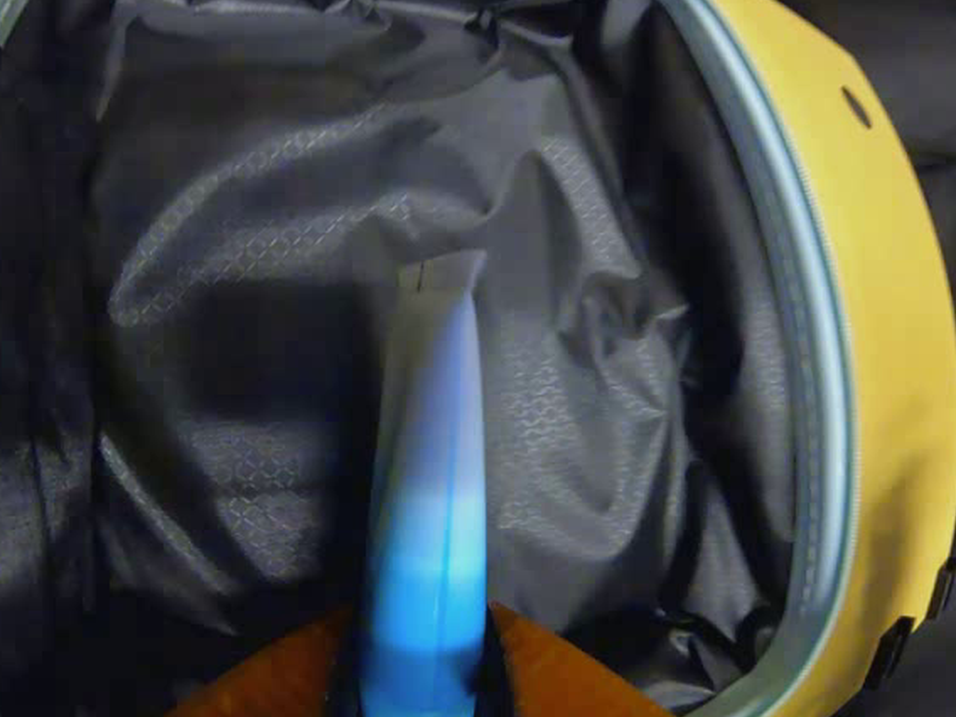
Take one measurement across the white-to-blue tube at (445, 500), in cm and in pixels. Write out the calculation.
True span ≈ 2.3 cm
Opposite edges: (375, 495), (484, 503)
Span in pixels = √((484 − 375)² + (503 − 495)²) = 109 px
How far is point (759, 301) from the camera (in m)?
0.154
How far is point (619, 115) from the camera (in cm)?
17.7
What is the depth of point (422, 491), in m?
0.109
